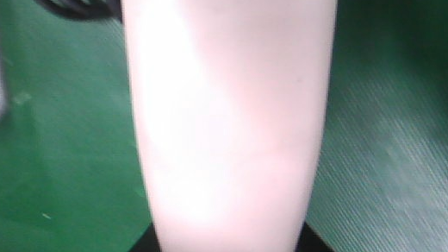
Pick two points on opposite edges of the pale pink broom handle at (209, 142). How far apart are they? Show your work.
Physical span ~ 3.9 cm
Edges: (137, 142), (320, 142)
Span in pixels = 320 - 137 = 183 px
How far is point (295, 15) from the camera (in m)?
0.08
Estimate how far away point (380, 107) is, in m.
0.14
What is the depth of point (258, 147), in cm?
8.2
